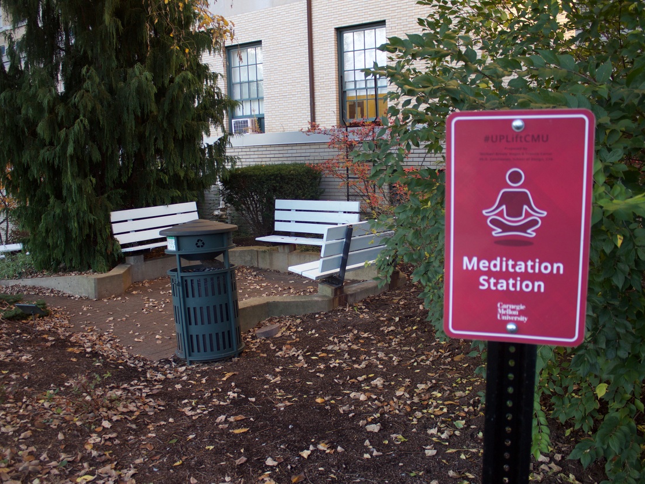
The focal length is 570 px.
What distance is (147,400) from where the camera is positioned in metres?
4.74

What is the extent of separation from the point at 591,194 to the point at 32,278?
31.2ft

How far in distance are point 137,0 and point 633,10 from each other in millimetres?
8134

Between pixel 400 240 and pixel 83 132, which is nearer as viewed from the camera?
pixel 400 240

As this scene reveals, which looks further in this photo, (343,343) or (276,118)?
(276,118)

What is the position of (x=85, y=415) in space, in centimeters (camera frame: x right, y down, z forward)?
(-178, 130, 425)

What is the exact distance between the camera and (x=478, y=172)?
1620mm

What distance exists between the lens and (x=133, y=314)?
299 inches

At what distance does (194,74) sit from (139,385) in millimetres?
6304

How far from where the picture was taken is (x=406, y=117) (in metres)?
3.16

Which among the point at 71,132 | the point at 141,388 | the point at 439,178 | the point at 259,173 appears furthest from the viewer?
the point at 259,173

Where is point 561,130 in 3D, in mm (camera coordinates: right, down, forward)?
(647, -303, 1561)

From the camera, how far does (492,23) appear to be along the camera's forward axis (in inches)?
175

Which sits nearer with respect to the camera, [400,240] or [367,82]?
[400,240]

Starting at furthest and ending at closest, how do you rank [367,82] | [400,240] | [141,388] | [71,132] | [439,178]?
[367,82], [71,132], [141,388], [400,240], [439,178]

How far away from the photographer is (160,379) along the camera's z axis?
5281 mm

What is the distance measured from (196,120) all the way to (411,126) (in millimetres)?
7103

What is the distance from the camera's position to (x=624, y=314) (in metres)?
2.52

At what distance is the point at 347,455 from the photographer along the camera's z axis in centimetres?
376

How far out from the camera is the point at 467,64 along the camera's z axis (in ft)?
9.21

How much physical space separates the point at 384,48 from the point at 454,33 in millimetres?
424

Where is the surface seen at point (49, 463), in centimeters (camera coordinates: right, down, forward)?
(-170, 138, 351)

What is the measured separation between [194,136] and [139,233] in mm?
1924
